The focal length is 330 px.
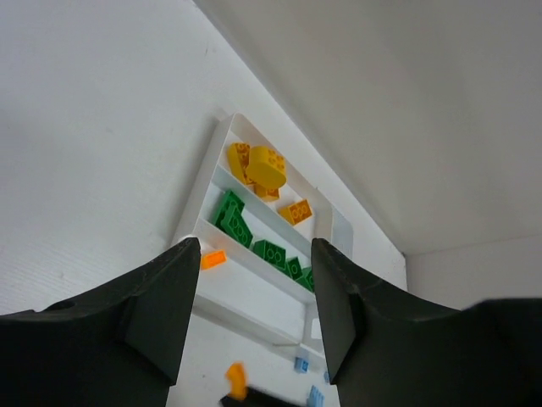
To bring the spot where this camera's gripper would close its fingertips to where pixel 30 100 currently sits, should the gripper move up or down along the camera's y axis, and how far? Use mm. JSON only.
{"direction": "up", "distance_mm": 111}

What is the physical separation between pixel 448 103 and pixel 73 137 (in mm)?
600

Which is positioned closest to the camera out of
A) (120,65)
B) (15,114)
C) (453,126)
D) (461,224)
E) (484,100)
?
(15,114)

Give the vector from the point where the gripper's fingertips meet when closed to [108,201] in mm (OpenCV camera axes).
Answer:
(-154, -23, 172)

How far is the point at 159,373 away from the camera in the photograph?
0.096 meters

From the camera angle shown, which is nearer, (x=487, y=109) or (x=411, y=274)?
(x=487, y=109)

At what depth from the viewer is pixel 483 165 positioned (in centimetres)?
69.5

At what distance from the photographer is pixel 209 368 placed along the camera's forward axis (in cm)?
36.1

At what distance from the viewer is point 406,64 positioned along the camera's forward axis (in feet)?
1.833

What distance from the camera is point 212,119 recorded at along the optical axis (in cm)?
46.9

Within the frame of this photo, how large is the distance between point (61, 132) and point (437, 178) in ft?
2.382

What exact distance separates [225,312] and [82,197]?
192mm

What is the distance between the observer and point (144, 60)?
0.400 m

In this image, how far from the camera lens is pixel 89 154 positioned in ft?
1.044

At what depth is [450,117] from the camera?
622 mm

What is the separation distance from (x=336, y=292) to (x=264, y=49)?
0.577m

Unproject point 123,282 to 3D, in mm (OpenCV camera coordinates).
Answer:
(-42, 21, 92)

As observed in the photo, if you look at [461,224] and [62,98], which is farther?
[461,224]

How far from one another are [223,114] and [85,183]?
0.238 metres

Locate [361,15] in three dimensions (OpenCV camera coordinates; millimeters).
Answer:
(138, -299, 510)

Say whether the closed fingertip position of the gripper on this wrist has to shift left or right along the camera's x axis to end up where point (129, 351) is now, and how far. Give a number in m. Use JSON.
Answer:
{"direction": "left", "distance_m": 0.027}

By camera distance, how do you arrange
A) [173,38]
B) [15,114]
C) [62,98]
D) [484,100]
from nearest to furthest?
[15,114] → [62,98] → [173,38] → [484,100]

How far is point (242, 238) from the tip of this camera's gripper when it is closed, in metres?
0.281

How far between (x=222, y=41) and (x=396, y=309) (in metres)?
0.560

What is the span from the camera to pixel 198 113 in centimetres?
45.0

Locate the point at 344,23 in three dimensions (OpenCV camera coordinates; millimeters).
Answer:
(114, -295, 524)

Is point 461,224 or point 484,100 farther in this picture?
point 461,224
